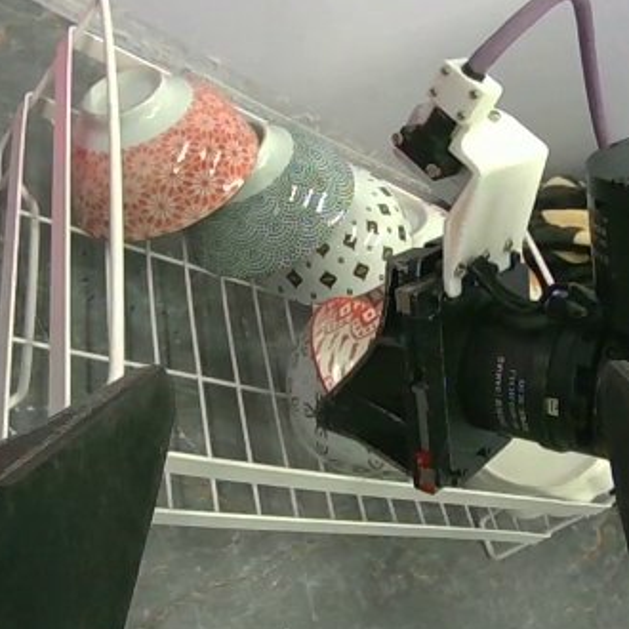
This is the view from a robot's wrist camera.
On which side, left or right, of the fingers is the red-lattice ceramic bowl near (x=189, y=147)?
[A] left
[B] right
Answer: [A]
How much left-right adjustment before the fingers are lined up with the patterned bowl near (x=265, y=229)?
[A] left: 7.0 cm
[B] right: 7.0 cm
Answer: [A]
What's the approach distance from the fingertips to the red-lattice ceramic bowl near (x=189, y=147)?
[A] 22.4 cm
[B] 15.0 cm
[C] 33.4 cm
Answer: [A]
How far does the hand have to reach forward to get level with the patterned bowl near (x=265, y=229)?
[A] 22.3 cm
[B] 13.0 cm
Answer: [A]
